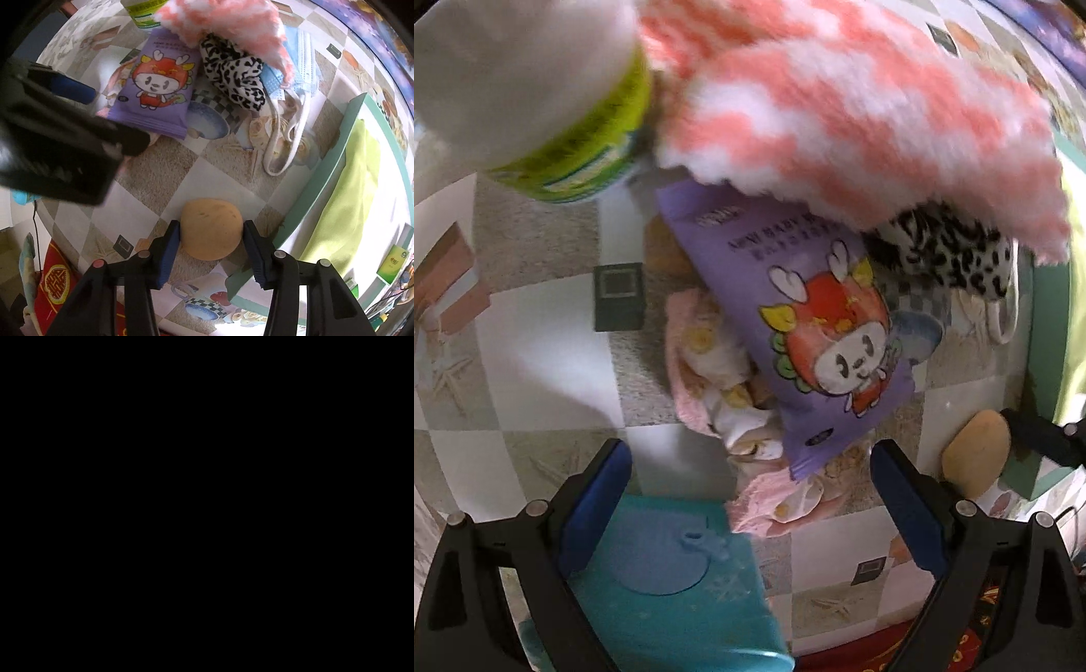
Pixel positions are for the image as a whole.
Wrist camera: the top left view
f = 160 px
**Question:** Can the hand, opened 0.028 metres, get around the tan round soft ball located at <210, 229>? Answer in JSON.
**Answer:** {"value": false}

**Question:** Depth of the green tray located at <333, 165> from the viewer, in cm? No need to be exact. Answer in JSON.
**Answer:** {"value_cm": 9}

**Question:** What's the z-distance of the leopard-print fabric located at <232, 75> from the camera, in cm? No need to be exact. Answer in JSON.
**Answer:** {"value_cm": 8}

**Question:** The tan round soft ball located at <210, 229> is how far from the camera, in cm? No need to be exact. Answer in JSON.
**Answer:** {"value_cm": 11}

